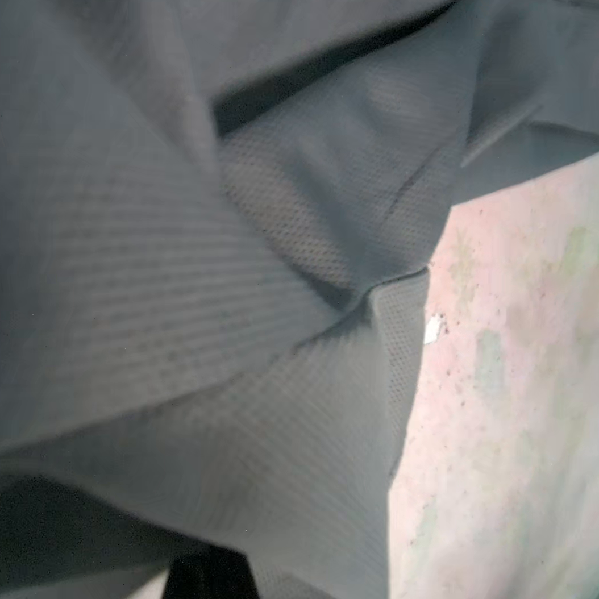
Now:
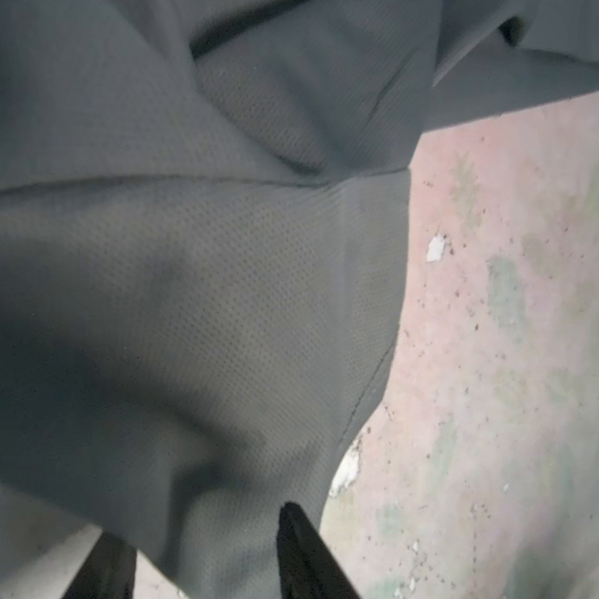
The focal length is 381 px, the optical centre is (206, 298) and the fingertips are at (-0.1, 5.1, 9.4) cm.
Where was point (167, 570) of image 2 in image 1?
out of view
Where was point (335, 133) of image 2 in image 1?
[352, 237]
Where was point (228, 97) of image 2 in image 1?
[252, 201]
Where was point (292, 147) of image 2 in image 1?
[317, 263]
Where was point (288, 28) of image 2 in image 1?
[310, 111]
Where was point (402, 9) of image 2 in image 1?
[433, 94]
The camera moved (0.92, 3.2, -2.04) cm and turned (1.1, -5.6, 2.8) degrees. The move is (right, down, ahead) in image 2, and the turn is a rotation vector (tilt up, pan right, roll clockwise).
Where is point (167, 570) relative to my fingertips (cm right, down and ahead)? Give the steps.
In image 1: out of view, so can't triangulate
Depth ≈ 10.7 cm
Right of the camera ≈ -1.1 cm
Down from the camera ≈ 7.1 cm
Offset = (right, down, depth) − fingertips = (-1.1, 7.1, 10.7) − (-0.1, 5.1, 9.4) = (-1.0, 2.0, 1.3) cm
Between the fingers? no
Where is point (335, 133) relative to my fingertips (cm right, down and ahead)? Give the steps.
In image 1: (352, 237)
Lens distortion: small
Corrected for the turn = (352, 237) rotated by (-1.1, 5.6, -2.8) degrees = (393, 234)
Disparity in y = 234 − 133 = 101 px
Pixels from centre = 234 − 298 = -64 px
Depth = (focal length × move down − pixels from centre × move ahead) ÷ disparity = (381 × 3.2 − (-64) × (-2.04)) ÷ 101 = (1219.2 − 130.56) ÷ 101 = 1088.64 ÷ 101 = 10.8 cm
Right of the camera ≈ 3.7 cm
Down from the camera ≈ -4.4 cm
Offset = (right, down, depth) − fingertips = (3.7, -4.4, 10.8) − (-0.1, 5.1, 9.4) = (3.8, -9.5, 1.4) cm
Between the fingers? no
